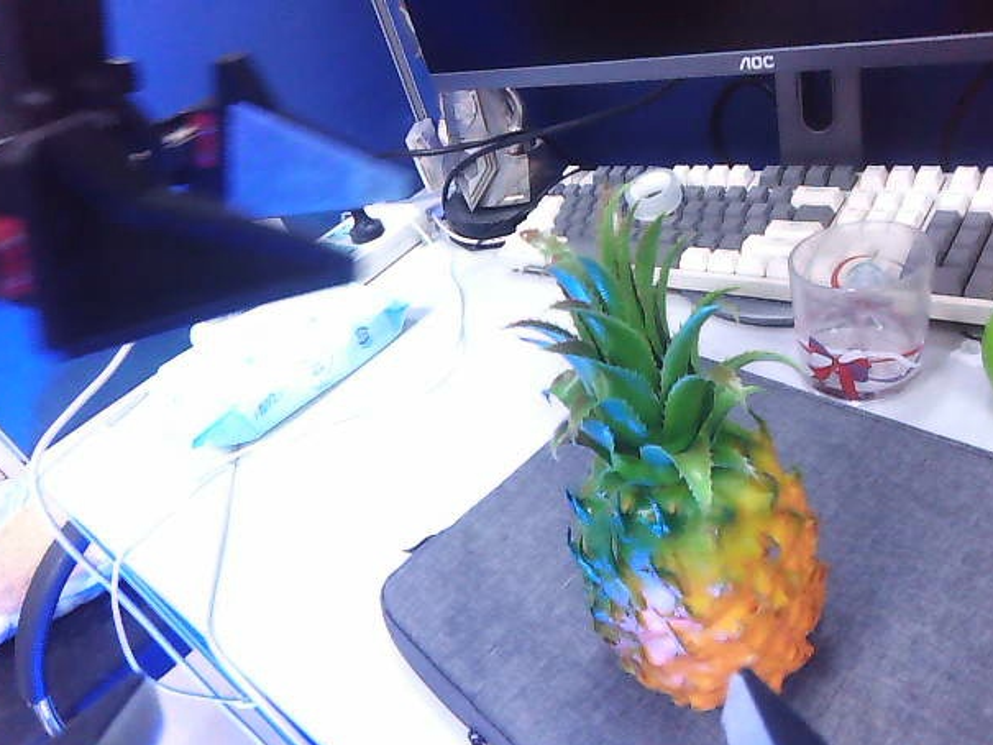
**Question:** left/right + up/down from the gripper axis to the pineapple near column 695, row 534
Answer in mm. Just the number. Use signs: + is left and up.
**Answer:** [-72, -103]

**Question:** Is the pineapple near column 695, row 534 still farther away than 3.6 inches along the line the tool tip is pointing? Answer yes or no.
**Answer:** Yes.

